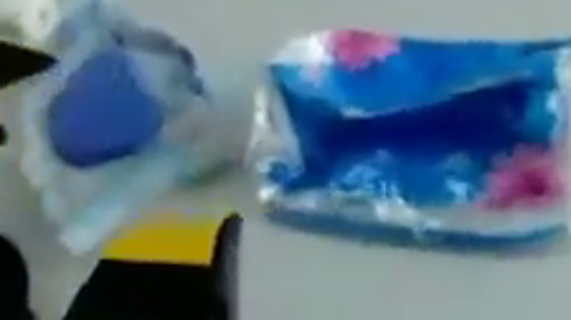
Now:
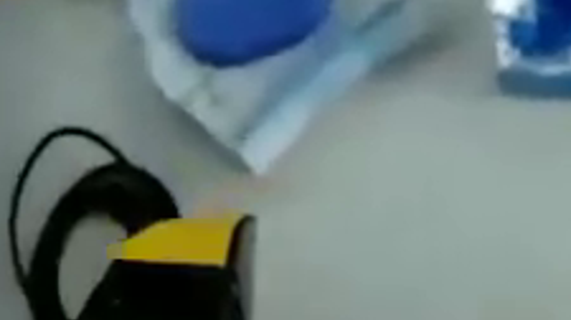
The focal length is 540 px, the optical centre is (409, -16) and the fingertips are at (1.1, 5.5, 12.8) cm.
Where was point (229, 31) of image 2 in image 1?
[83, 136]
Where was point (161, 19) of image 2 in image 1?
[39, 116]
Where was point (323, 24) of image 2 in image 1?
[150, 141]
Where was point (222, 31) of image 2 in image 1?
[78, 135]
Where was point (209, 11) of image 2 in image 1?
[72, 116]
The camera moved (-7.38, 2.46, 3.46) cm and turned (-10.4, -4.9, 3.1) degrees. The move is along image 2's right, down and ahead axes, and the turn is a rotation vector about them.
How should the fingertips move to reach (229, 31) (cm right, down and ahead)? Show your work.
In image 1: (83, 136)
Lens distortion: too large to triangulate
Depth by eye ≈ 25.6 cm
Right of the camera ≈ -8.9 cm
Down from the camera ≈ 2.3 cm
Offset = (right, down, depth) - fingertips = (-8.9, 2.3, 25.6) - (1.1, 5.5, 12.8) = (-10.0, -3.2, 12.8) cm
If I closed now, would that point be between the fingertips? no
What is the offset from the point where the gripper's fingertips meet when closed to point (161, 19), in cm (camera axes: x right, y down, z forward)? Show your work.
In image 1: (39, 116)
Lens distortion: too large to triangulate
Depth by eye ≈ 29.0 cm
Right of the camera ≈ -14.4 cm
Down from the camera ≈ 2.0 cm
Offset = (right, down, depth) - fingertips = (-14.4, 2.0, 29.0) - (1.1, 5.5, 12.8) = (-15.5, -3.5, 16.2) cm
If I closed now, would that point be between the fingertips? no
